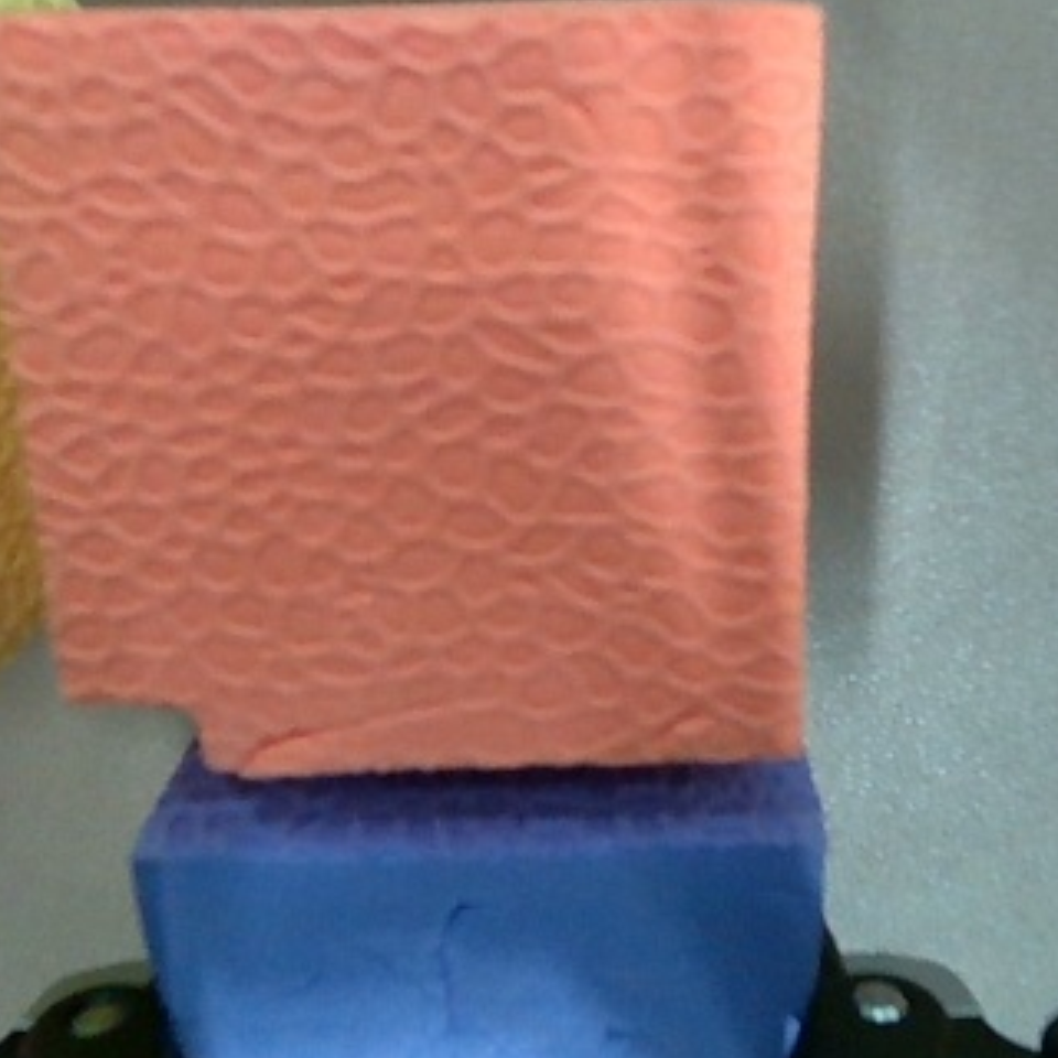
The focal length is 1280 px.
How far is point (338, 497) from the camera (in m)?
0.097
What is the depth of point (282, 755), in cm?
10.3
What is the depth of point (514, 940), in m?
0.104
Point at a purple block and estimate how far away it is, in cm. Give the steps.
Position in the image: (514, 983)
Endpoints: (160, 976), (814, 976)
Span in pixels = 814 - 160 = 654 px
True span ~ 5.5 cm
Depth = focal length * true span / span in pixels = 1280 * 5.5 / 654 = 10.8 cm
